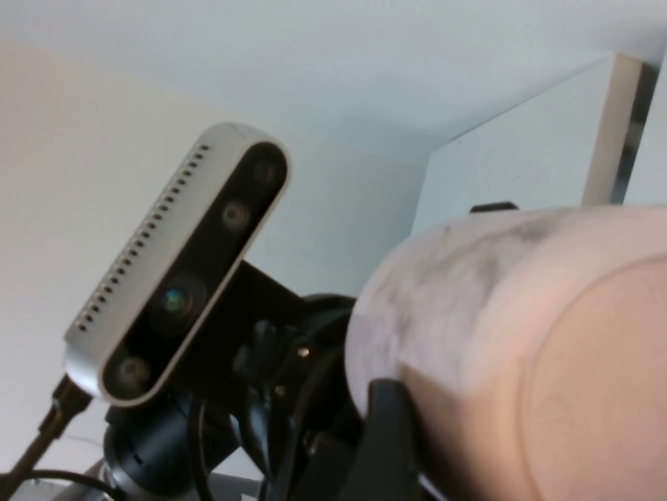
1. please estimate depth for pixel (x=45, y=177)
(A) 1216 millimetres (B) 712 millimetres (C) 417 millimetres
(A)
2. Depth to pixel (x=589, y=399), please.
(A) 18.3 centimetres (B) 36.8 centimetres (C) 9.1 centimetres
(C)
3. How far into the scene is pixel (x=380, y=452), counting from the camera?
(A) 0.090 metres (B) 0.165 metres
(A)
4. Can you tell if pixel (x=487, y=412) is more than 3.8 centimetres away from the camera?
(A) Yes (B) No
(A)
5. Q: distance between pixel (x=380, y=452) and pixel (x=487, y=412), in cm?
1.7 centimetres
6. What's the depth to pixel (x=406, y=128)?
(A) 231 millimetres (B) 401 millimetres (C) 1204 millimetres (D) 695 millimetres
(C)
